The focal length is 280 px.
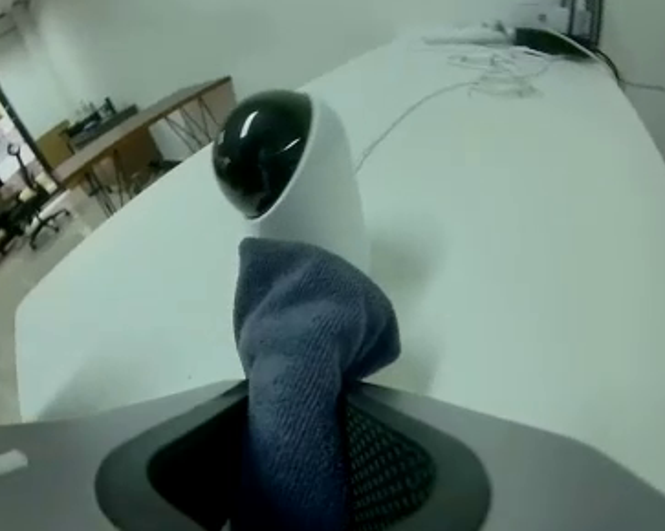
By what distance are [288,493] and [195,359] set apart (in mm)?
95

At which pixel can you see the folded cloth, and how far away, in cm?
(301, 389), 8.6 cm

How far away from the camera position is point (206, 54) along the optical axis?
1.141m

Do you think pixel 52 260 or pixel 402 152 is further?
pixel 52 260

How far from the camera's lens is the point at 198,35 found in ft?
3.496

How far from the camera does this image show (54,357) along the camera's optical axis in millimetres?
159

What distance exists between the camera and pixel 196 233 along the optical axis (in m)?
0.229

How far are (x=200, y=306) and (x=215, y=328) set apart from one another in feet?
0.079

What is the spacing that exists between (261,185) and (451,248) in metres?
0.115

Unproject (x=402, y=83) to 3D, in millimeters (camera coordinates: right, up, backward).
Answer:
(119, 293, -395)

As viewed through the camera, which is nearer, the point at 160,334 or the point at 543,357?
the point at 543,357

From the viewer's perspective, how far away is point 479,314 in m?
0.131

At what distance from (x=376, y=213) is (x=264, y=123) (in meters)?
0.109

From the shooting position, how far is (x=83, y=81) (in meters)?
1.858

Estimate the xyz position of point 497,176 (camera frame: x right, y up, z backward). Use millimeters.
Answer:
(130, 68, -197)

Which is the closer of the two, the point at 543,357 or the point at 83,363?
the point at 543,357

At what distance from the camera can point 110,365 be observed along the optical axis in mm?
148

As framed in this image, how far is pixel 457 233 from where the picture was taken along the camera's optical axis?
168 mm
